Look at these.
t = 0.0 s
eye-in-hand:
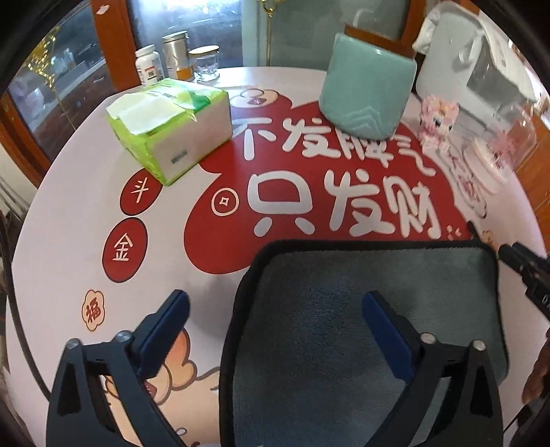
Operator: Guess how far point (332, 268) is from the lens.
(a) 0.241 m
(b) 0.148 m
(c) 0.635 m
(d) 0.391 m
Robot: (b)
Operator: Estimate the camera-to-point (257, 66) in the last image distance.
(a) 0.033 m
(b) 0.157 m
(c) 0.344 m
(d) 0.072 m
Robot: (c)
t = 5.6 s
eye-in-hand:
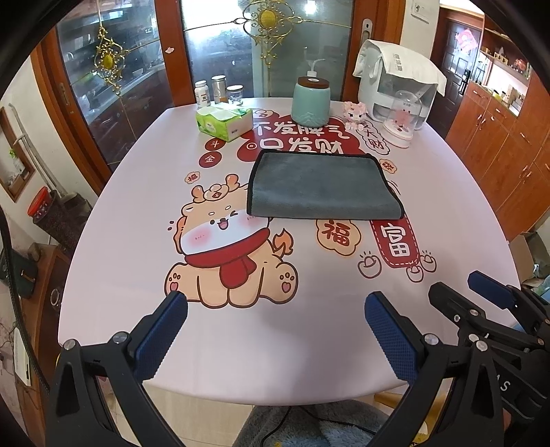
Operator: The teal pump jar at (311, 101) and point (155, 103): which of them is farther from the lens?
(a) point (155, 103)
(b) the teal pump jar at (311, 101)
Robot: (a)
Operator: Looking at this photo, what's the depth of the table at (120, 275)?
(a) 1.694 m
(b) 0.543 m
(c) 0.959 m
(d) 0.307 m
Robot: (d)
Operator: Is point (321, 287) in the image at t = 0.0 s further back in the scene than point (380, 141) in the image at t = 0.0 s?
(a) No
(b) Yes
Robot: (a)
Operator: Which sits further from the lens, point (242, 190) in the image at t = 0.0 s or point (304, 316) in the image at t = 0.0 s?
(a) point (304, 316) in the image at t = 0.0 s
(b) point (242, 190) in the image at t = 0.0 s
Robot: (b)
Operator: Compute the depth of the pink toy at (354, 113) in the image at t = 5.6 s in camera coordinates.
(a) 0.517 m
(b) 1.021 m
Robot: (a)
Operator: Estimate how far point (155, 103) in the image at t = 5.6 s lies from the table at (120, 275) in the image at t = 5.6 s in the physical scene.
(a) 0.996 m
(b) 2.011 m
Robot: (b)
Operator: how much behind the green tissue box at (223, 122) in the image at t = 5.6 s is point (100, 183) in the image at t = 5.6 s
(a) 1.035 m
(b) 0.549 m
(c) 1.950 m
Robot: (b)
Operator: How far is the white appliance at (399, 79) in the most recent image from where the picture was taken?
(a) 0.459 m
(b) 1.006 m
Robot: (a)
